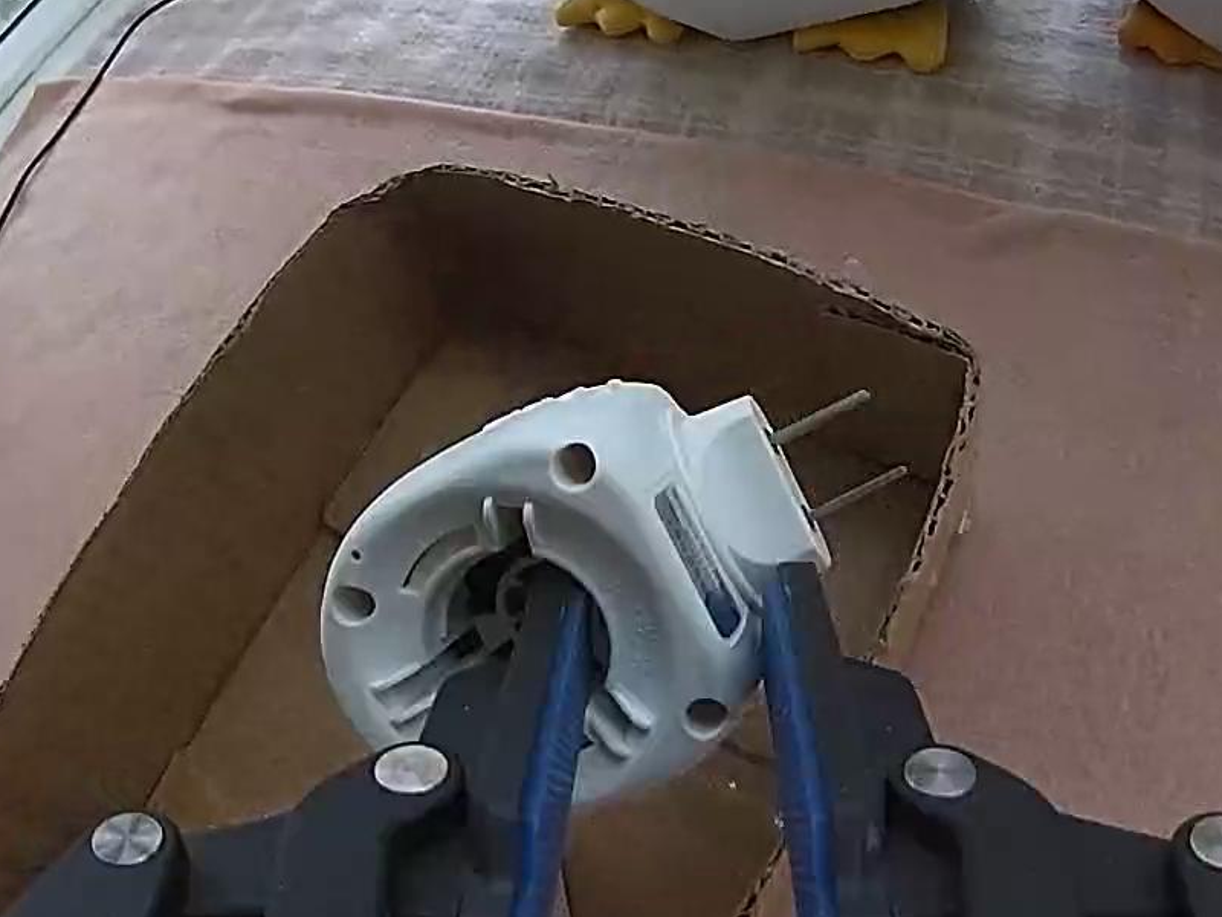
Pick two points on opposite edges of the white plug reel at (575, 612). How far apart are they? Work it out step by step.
Real size ≈ 5.0 cm
Edges: (487, 422), (655, 784)
Apparent size = √((655 − 487)² + (784 − 422)²) = 399 px
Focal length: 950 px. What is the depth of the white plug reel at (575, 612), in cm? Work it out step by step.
Depth = focal length × real size ÷ apparent size = 950 × 5.0 ÷ 399 = 11.9 cm
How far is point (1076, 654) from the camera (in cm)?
19.8
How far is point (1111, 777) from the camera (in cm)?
18.1
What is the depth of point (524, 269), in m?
0.253
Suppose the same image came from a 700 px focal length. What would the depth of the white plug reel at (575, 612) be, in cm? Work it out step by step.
Depth = focal length × real size ÷ apparent size = 700 × 5.0 ÷ 399 = 8.8 cm
